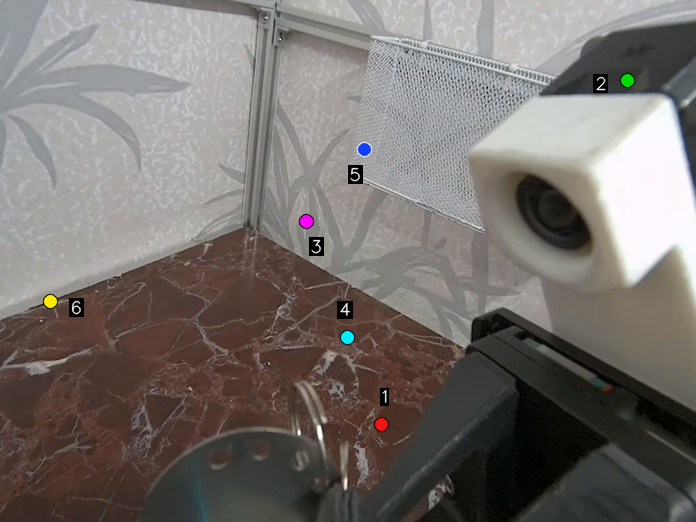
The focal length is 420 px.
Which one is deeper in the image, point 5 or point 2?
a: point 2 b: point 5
b: point 5
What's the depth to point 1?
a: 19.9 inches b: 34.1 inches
a: 19.9 inches
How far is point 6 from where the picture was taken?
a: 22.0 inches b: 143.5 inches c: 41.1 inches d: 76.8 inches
a: 22.0 inches
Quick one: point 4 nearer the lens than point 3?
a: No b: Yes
b: Yes
